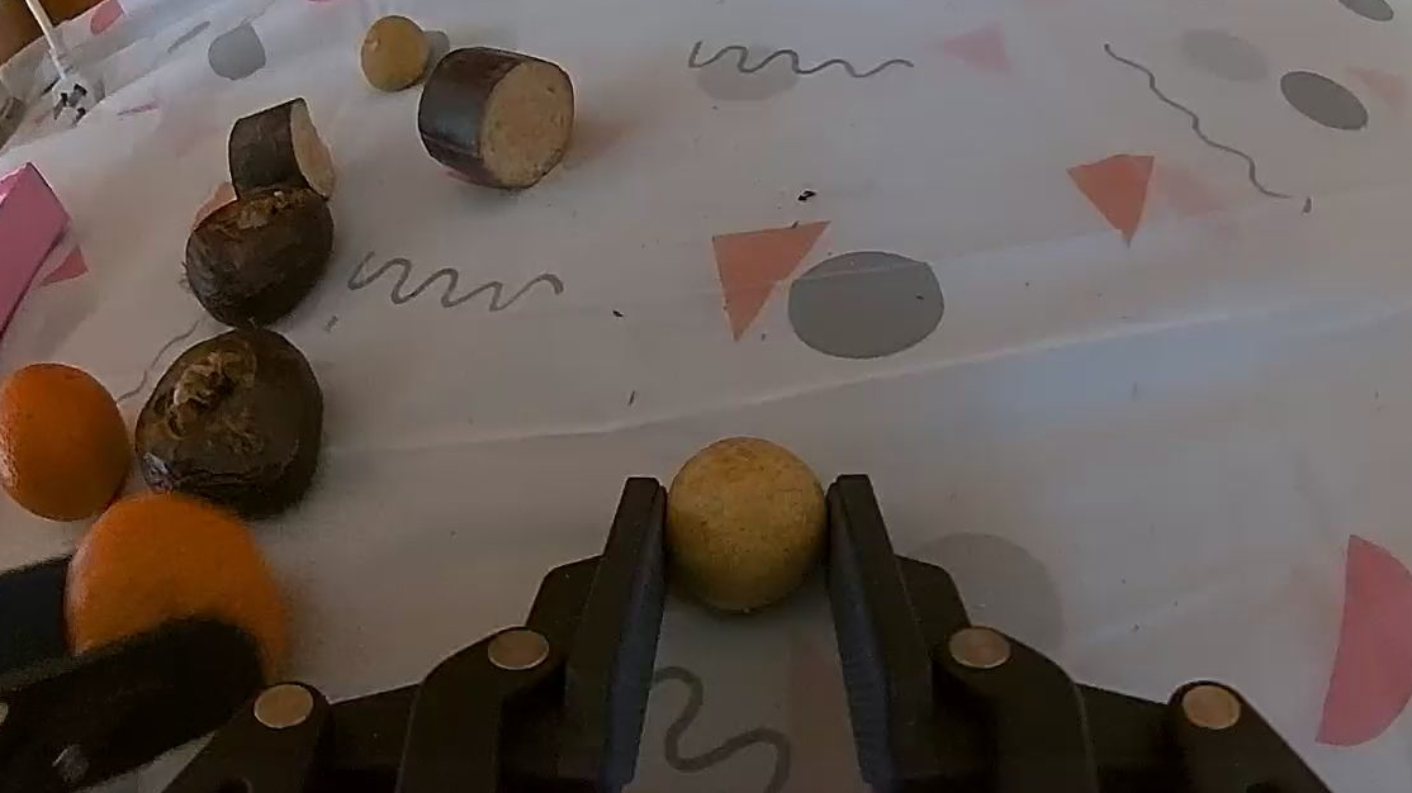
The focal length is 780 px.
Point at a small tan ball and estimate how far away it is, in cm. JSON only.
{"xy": [744, 526], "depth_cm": 10.4}
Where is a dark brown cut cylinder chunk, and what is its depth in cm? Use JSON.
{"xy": [491, 108], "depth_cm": 17.7}
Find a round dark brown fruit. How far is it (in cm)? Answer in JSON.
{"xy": [230, 423], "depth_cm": 12.5}
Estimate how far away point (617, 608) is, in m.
0.084
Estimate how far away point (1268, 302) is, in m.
0.137
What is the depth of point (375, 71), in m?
0.242
